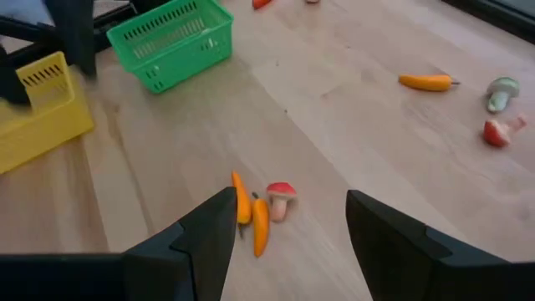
Question: Gripper aimed at the small red-capped mushroom at pixel (280, 199), within 0.03 metres? (yes/no)
Answer: no

Question: Along the direction of approach, how far does the small red-capped mushroom at pixel (280, 199) lie ahead of the tips? A rough figure will do.
Answer: The forward offset of the small red-capped mushroom at pixel (280, 199) from the gripper's fingertips along the gripper's pointing direction is 0.12 metres.

